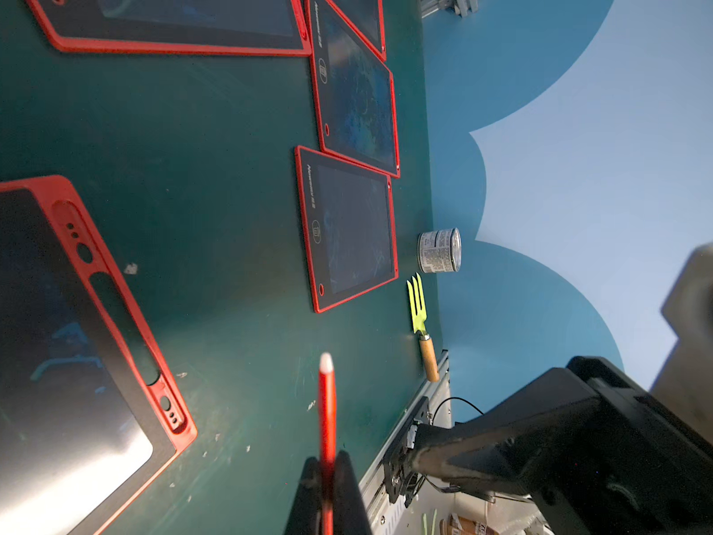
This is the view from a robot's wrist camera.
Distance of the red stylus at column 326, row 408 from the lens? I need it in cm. Close to 8.0 centimetres.
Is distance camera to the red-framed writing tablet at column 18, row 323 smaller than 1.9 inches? no
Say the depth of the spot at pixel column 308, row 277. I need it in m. Looks like 0.271 metres.
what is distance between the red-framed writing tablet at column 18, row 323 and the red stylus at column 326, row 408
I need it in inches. My estimate is 5.0 inches.
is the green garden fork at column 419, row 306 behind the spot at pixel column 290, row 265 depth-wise yes
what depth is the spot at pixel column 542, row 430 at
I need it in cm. About 14.3 centimetres.
